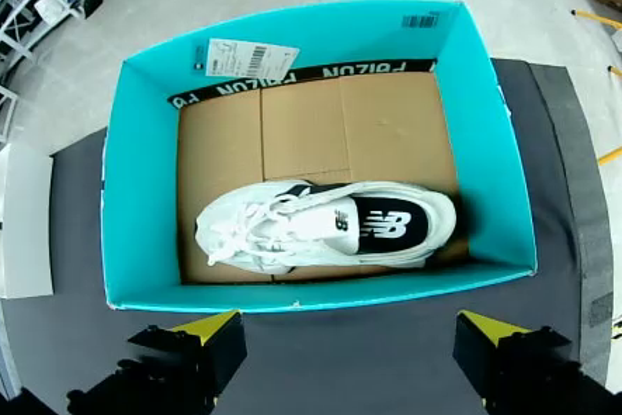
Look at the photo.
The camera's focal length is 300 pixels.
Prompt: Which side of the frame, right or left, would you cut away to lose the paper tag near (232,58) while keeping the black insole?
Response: left

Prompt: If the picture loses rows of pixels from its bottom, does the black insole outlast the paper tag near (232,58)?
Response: no

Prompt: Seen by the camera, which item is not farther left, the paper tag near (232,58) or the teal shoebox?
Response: the teal shoebox

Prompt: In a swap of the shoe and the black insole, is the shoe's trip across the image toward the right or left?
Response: right

